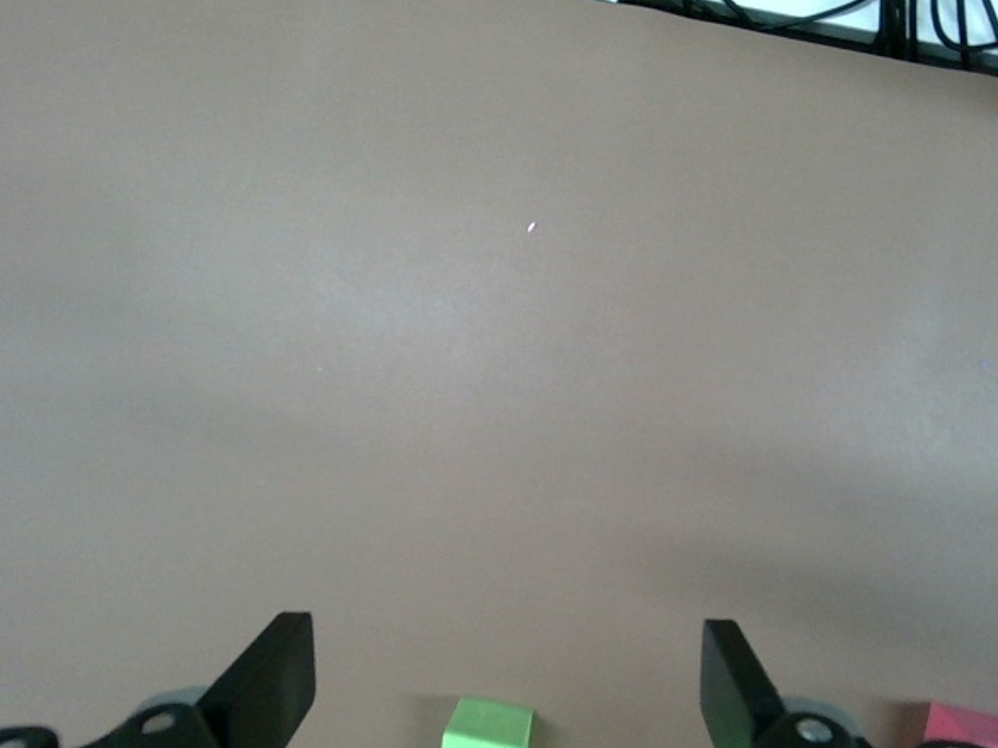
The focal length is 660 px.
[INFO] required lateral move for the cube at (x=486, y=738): Left
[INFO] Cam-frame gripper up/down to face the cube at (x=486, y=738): Down
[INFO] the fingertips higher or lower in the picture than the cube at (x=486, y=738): Higher
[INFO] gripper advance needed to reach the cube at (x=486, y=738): 303 mm
